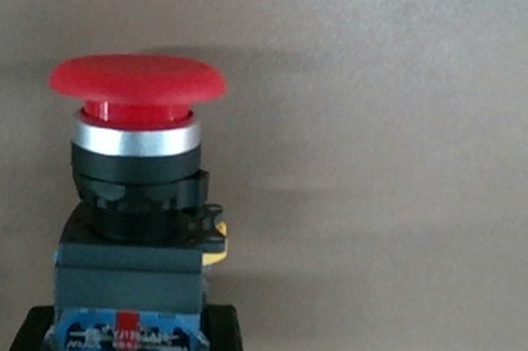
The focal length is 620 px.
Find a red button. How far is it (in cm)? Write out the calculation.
Pixel: (138, 93)
Edge pixels: (58, 92), (223, 92)
Apparent size = 223 - 58 = 165 px
True size ≈ 3.8 cm
Depth = focal length · true size / apparent size = 620 · 3.8 / 165 = 14.3 cm
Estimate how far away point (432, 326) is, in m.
0.173
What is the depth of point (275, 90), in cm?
16.3
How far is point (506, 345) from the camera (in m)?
0.173
